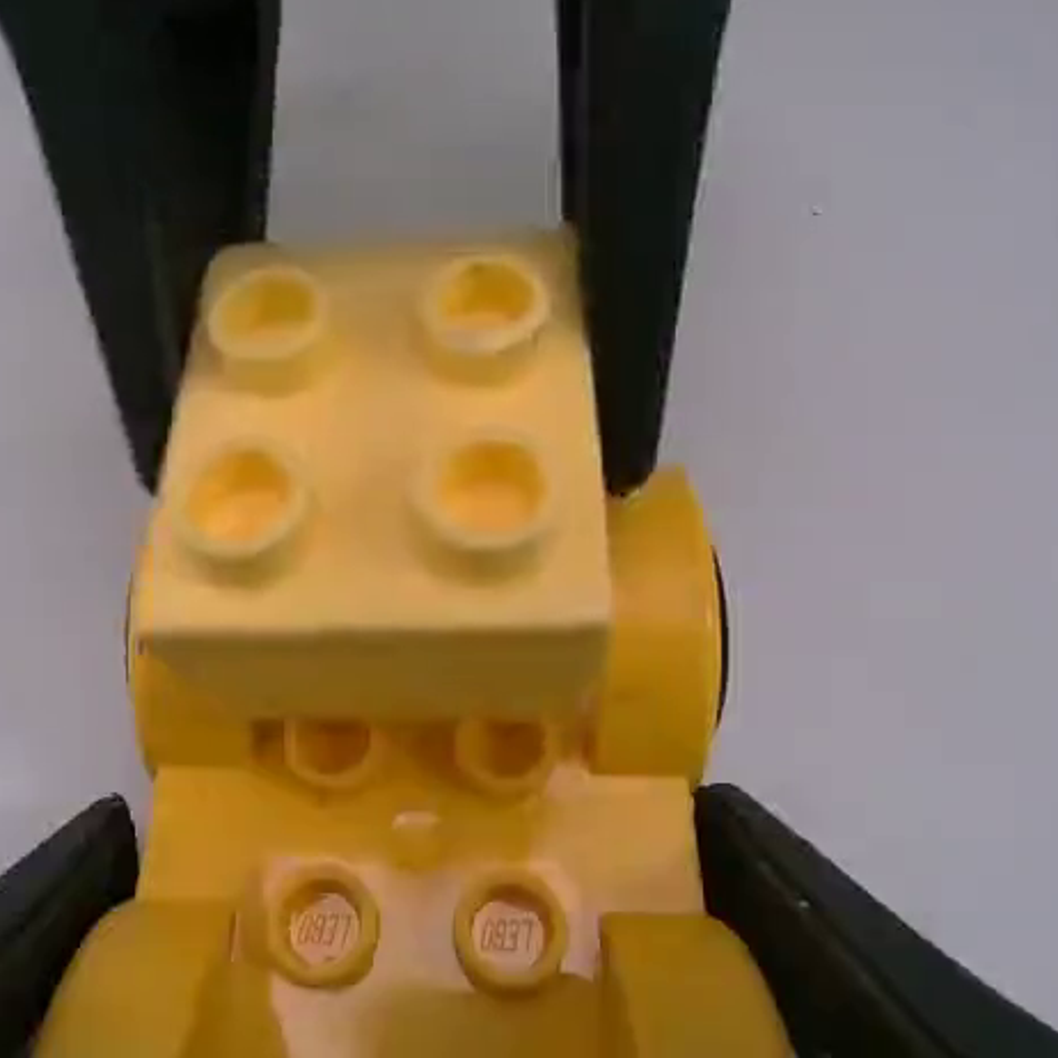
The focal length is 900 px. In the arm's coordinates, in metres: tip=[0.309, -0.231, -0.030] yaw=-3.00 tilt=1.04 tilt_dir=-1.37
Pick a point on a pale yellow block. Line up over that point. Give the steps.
Pale yellow block: pixel (381, 475)
Where the gripper would land: (415, 841)
Offset right in the picture: about 0.002 m
Offset up in the picture: about 0.015 m
Picture right, in the arm's axes = (cos(yaw), sin(yaw)) = (cos(-3.00), sin(-3.00)) = (-0.990, -0.141)
Picture up, in the arm's axes = (-sin(yaw), cos(yaw)) = (0.141, -0.990)
Move = offset right * picture right + offset up * picture up = 0.002 * (-0.990, -0.141) + 0.015 * (0.141, -0.990) = (0.000, -0.015) m
New position = tip + move = (0.309, -0.231) + (0.000, -0.015) = (0.309, -0.246) m
Distance to move = sqrt(0.000^2 + (-0.015)^2) = 0.015 m
Already lined up (within 0.02 m)? 0.015 < 0.02, so yes
